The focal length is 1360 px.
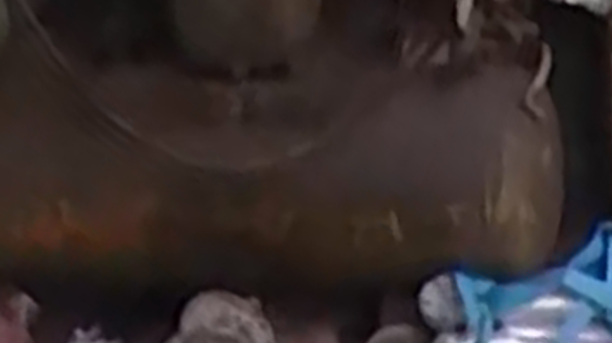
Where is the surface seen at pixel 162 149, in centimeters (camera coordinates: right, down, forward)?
(-19.1, -3.0, 184.4)

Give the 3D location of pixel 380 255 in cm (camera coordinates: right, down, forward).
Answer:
(9.3, 10.6, 169.5)

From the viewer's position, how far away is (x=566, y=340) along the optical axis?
164.4 cm

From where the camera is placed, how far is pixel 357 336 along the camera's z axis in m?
1.836

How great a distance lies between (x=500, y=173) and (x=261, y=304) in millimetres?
375

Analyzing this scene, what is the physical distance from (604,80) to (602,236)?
14.27 inches

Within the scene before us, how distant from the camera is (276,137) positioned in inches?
69.17

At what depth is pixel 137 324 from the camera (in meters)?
1.783

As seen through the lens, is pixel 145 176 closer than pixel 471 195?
No

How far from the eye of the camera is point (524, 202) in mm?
1668

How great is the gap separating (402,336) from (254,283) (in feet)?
0.758

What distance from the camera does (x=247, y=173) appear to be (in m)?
1.779

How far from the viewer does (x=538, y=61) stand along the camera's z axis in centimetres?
173.0

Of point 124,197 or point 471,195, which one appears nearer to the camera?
point 471,195

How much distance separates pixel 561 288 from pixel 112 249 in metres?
0.592

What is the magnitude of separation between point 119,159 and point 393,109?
380 millimetres

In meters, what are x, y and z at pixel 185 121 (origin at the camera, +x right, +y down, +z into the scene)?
(-0.161, -0.067, 1.839)

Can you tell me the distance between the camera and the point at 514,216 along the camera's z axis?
1655 mm

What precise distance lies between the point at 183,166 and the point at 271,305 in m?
0.223

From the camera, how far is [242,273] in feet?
5.980
